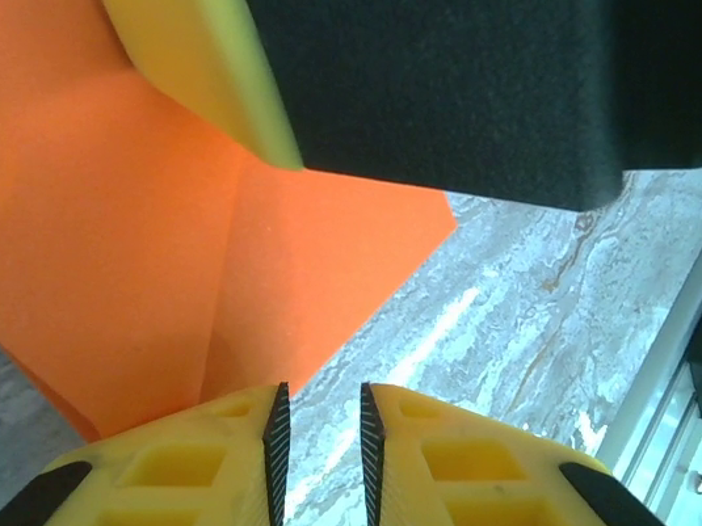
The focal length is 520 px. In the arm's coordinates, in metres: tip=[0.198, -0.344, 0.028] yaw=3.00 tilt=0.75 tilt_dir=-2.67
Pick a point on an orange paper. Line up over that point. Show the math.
Orange paper: pixel (155, 270)
Going straight down, the gripper lands at: (278, 386)
Gap right in the picture ≈ -0.026 m
Gap up in the picture ≈ 0.027 m
Picture right, in the arm's axes = (cos(yaw), sin(yaw)) = (cos(3.00), sin(3.00)) = (-0.990, 0.141)
Picture up, in the arm's axes = (-sin(yaw), cos(yaw)) = (-0.141, -0.990)
Move = gap right × picture right + gap up × picture up = -0.026 × (-0.990, 0.141) + 0.027 × (-0.141, -0.990) = (0.022, -0.030) m
New position = tip + move = (0.198, -0.344) + (0.022, -0.030) = (0.220, -0.374) m
Length of the move = √(0.022² + (-0.030)²) = 0.037 m
Lined up before the move (within 0.02 m)? 0.037 ≥ 0.02, so no
